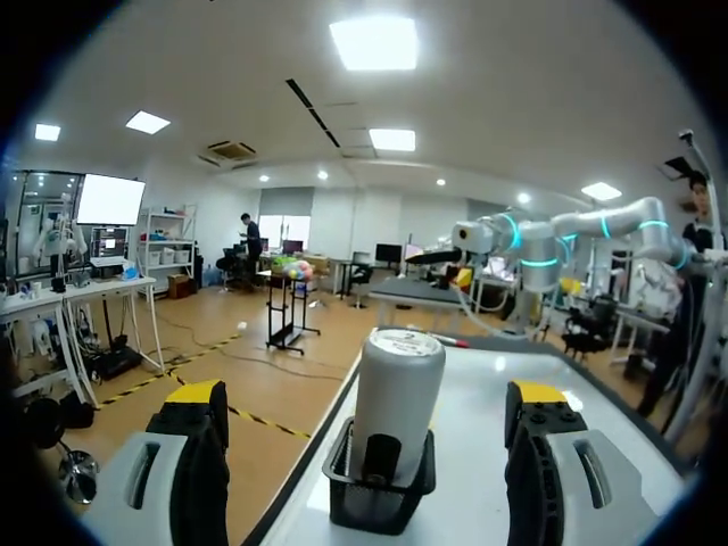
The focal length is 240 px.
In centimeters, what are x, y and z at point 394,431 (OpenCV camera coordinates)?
(1.4, 8.4, 11.5)

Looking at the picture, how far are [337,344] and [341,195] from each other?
11.758 ft

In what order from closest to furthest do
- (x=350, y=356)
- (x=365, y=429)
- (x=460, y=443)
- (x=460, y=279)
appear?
(x=365, y=429)
(x=460, y=443)
(x=460, y=279)
(x=350, y=356)

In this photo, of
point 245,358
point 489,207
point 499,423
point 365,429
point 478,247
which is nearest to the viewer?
point 365,429

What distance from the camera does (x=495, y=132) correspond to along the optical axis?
2.195 meters

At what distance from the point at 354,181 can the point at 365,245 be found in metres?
1.391

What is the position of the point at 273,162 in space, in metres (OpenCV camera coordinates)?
(-1.790, -2.232, 3.852)

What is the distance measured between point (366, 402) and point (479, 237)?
0.469 meters

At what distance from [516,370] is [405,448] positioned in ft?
1.765

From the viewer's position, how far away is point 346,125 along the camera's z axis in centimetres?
262.3

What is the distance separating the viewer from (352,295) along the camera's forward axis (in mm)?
5028

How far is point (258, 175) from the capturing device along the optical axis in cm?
432.0

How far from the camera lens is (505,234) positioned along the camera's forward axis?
530 millimetres

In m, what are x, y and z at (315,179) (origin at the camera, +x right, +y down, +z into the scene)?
(-1.128, -2.149, 4.650)

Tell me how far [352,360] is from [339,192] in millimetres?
3937

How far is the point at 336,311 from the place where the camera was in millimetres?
3942

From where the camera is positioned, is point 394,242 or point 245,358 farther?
point 394,242

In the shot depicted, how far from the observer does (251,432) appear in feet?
3.418

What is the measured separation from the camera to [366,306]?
14.957 ft

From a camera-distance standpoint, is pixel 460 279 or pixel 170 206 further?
pixel 170 206

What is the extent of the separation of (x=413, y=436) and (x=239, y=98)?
2.967m

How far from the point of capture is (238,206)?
490.2 centimetres

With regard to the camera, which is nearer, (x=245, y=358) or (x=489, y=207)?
(x=245, y=358)
